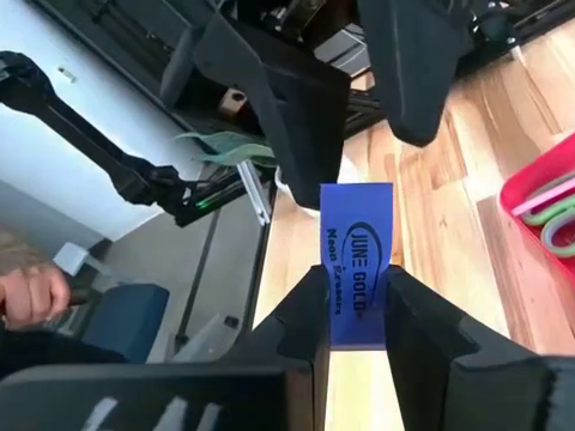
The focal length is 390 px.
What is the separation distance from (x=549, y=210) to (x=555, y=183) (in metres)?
0.03

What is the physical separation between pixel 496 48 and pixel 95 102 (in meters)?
2.87

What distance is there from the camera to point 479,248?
0.36 m

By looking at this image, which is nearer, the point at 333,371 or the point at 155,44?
the point at 333,371

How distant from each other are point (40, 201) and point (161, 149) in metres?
1.20

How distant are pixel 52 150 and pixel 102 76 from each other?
2.311 feet

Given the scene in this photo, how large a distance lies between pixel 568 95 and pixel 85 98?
2987 mm

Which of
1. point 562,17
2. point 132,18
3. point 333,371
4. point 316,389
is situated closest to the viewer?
point 316,389

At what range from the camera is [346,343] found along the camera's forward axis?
103 millimetres

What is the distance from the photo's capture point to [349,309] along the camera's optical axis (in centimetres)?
10.2

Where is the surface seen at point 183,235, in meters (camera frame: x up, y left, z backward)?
(-0.143, 0.736, -2.869)

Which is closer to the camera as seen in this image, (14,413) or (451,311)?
(14,413)

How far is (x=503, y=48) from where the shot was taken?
0.47 metres

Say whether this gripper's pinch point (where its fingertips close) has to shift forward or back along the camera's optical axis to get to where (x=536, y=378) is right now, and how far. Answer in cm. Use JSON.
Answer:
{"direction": "back", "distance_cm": 7.1}

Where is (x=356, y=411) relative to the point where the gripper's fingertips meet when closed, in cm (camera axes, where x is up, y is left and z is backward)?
(-16.5, -4.5, -25.0)

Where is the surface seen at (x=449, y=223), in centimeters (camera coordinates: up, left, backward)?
(-0.8, -17.5, -40.2)

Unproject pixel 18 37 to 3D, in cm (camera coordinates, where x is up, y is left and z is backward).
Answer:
(109.3, 164.4, -251.9)

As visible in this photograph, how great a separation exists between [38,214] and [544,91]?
3.75m

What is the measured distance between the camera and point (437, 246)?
1.301 ft

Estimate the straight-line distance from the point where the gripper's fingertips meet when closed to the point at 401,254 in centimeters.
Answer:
33.4

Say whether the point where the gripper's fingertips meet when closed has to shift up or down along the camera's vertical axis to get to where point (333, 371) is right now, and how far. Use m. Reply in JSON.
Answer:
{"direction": "down", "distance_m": 0.144}

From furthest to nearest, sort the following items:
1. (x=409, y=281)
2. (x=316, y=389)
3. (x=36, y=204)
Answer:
(x=36, y=204)
(x=409, y=281)
(x=316, y=389)

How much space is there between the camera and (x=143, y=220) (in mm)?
3491

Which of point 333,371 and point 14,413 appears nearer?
point 14,413

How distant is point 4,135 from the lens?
9.450 feet

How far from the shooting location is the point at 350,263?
3.98 inches

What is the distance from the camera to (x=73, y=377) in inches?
1.42
